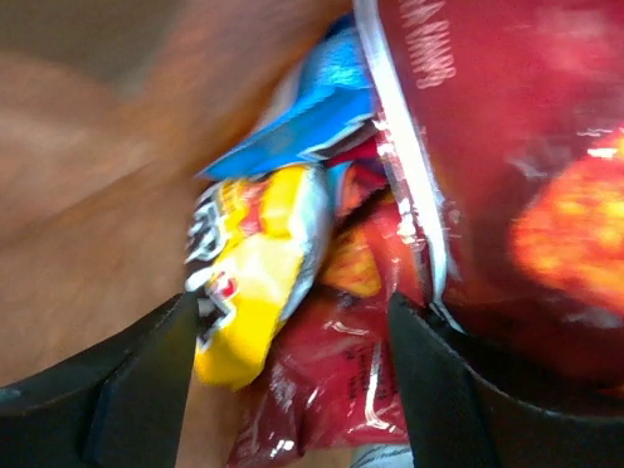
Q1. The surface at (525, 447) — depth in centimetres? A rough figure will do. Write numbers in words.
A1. six centimetres

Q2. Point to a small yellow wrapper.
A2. (261, 266)

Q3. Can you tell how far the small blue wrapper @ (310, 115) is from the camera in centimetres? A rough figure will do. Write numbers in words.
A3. fourteen centimetres

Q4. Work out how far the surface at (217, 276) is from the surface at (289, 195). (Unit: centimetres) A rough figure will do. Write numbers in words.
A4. four centimetres

